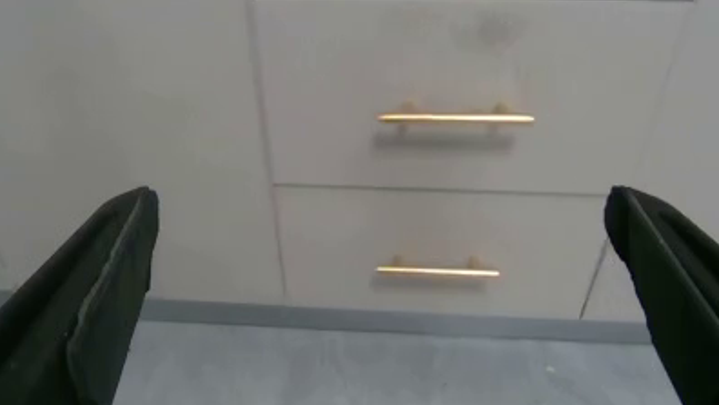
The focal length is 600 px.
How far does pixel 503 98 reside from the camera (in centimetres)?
56.7

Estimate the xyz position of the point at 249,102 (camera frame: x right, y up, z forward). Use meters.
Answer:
(-0.110, 0.098, 0.583)

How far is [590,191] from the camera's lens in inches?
24.89

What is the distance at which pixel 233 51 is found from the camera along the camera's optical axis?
550mm

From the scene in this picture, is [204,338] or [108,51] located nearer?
[108,51]

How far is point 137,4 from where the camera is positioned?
0.525 metres

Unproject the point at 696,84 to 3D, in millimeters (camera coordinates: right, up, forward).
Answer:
(308, 108, 552)

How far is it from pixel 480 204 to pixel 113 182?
0.408m

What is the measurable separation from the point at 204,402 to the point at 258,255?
0.744ft

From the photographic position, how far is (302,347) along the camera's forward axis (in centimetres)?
83.2

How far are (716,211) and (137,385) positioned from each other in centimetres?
74.3

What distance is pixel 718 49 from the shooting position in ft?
1.741

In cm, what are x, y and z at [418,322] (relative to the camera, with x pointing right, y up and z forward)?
(8.1, -17.1, 83.8)

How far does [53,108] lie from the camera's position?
1.954 ft

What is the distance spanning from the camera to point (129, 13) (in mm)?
530

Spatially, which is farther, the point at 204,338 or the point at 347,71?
the point at 204,338

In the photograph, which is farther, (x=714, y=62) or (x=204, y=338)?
(x=204, y=338)

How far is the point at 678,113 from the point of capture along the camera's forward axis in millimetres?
571

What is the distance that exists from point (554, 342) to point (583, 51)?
460 millimetres

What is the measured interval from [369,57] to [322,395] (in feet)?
1.508

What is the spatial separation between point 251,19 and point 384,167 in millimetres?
199
